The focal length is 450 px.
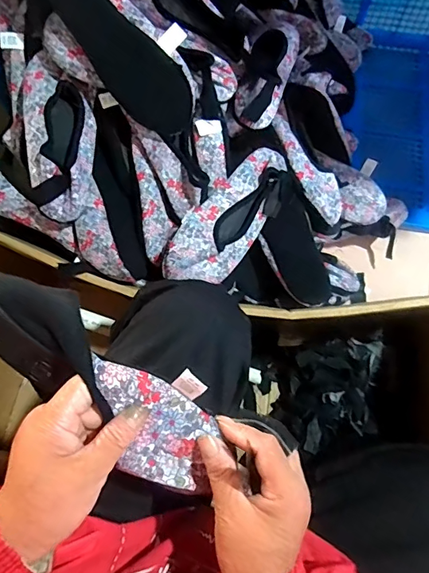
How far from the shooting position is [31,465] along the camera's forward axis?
0.29 metres

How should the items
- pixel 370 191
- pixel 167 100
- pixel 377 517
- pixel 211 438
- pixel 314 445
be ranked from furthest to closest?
pixel 370 191 → pixel 314 445 → pixel 167 100 → pixel 377 517 → pixel 211 438

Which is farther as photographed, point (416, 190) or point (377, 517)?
point (416, 190)

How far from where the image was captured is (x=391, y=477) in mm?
482

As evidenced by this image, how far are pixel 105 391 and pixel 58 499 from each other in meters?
0.07

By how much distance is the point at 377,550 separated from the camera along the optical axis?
0.45m

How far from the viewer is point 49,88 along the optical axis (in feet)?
2.05

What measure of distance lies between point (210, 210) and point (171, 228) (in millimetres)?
72

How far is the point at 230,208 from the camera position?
633 millimetres

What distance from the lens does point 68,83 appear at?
0.62 metres

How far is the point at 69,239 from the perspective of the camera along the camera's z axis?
0.64 metres

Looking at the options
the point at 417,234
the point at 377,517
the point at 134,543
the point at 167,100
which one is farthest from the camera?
the point at 417,234

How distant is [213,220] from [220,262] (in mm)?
60

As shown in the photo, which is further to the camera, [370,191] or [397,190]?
[397,190]

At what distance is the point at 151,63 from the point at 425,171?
0.69 metres

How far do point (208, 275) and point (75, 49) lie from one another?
350 mm

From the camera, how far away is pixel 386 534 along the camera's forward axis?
45.9 centimetres

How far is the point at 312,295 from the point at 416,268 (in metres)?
0.38

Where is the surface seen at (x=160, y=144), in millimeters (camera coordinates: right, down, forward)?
(-75, -199, 626)

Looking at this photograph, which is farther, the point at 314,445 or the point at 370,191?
the point at 370,191

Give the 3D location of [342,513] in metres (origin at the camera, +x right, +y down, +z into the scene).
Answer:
(0.136, 0.242, 0.476)

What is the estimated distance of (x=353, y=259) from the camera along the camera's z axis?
0.93 metres

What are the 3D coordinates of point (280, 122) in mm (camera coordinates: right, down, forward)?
(108, -267, 729)
